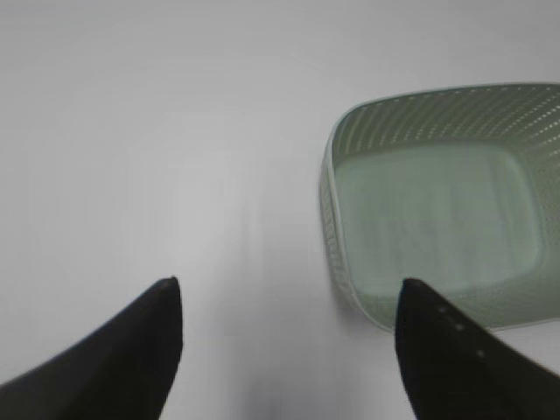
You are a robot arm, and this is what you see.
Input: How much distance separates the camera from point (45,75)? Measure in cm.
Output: That's 36.4 cm.
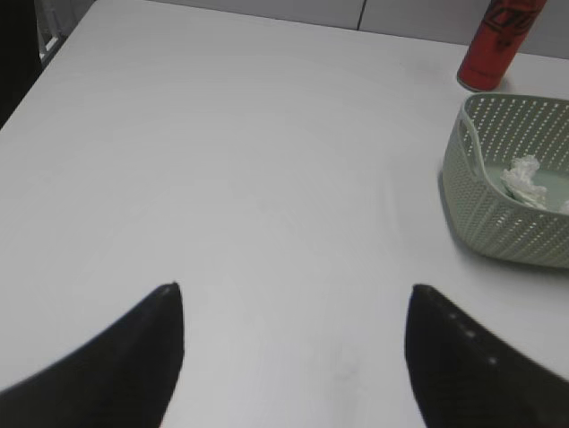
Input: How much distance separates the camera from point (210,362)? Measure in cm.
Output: That's 34.3 cm.
